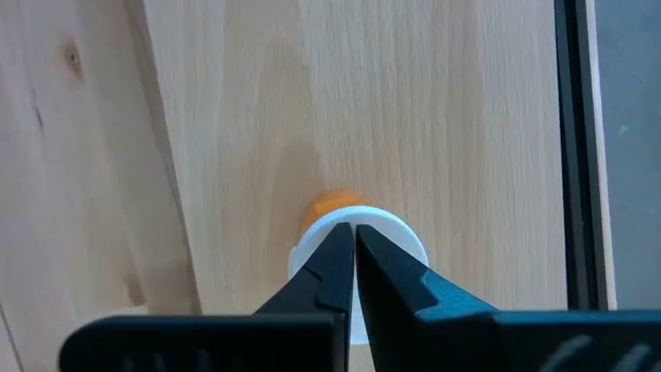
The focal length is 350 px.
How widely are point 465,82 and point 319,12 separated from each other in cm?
7.3

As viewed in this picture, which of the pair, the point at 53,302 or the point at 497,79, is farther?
the point at 53,302

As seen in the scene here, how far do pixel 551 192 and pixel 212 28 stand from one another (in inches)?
7.09

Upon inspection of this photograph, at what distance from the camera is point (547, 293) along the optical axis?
18.6 centimetres

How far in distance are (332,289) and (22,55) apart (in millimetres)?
225

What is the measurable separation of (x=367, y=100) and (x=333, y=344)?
0.136 meters

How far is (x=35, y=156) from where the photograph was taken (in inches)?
7.66

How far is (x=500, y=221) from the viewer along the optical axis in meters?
0.176

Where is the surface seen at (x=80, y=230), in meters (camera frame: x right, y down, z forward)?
(-0.149, 0.027, 0.204)

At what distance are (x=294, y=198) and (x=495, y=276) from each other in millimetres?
114

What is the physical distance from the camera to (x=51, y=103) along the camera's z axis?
191 mm

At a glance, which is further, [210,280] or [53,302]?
[53,302]

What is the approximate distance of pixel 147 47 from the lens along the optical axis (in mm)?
190

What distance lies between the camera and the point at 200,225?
161mm

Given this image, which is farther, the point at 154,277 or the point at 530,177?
the point at 154,277

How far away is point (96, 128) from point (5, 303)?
122 millimetres

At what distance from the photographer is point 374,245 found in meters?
0.089

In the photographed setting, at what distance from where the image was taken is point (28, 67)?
7.38 inches

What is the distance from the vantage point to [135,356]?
0.034 m

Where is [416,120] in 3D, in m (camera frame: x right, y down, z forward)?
(0.040, -0.030, 0.161)

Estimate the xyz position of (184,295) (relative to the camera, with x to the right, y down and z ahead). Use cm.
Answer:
(-9.2, 6.9, 21.7)
